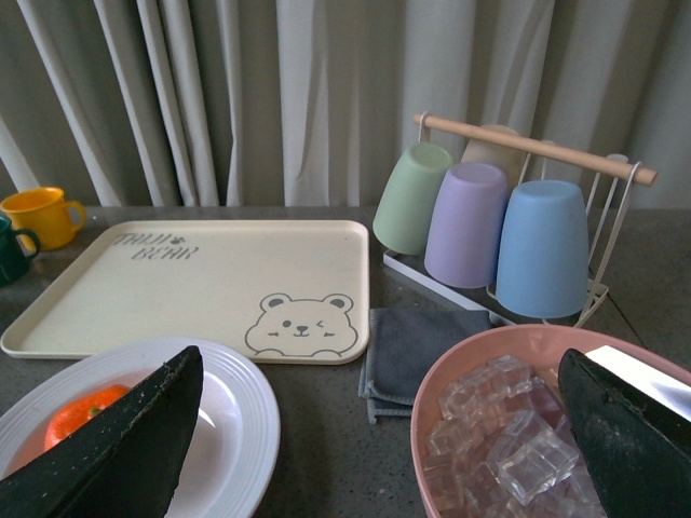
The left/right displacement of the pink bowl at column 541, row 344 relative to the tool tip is 131 millimetres to the right.
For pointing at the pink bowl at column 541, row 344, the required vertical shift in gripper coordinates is down.
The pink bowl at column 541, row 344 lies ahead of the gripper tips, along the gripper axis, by 160 millimetres.
